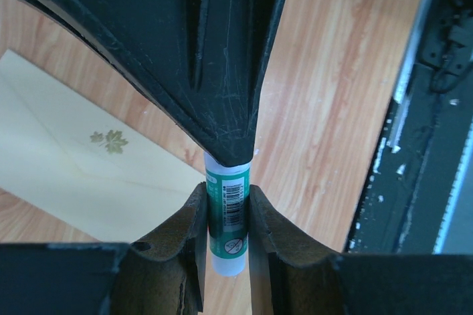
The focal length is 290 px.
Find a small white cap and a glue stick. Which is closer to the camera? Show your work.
Small white cap: pixel (228, 267), depth ≈ 14.0 cm
Glue stick: pixel (226, 179), depth ≈ 11.7 cm
Depths: 11.7 < 14.0
Answer: glue stick
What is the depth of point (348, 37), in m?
0.319
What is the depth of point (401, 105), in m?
0.341
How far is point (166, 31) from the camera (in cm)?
7.5
